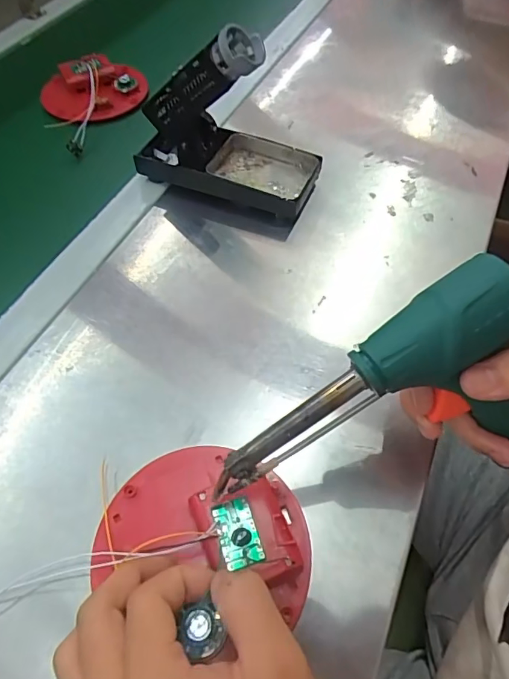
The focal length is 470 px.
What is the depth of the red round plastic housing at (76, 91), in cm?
55.9
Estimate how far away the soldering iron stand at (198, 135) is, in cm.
41.3
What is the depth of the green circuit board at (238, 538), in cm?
25.9
